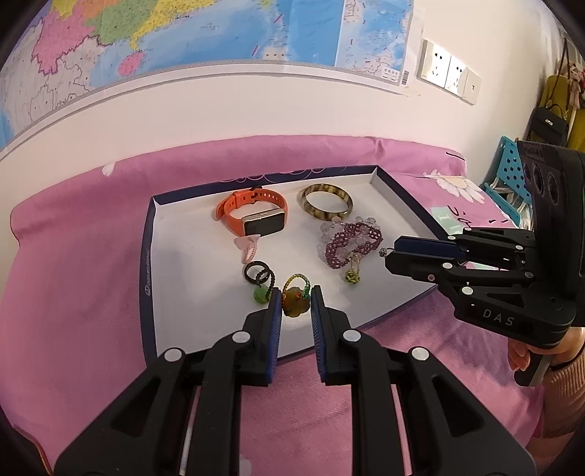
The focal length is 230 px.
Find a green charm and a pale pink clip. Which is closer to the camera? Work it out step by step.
Green charm: pixel (261, 295), depth ≈ 16.9 cm
Pale pink clip: pixel (249, 246), depth ≈ 20.3 cm
Depths: 16.9 < 20.3
Closer to the camera: green charm
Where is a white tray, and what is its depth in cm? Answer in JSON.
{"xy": [176, 264], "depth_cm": 18.4}
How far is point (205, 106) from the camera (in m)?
0.243
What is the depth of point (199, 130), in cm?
26.4
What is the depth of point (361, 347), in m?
0.071
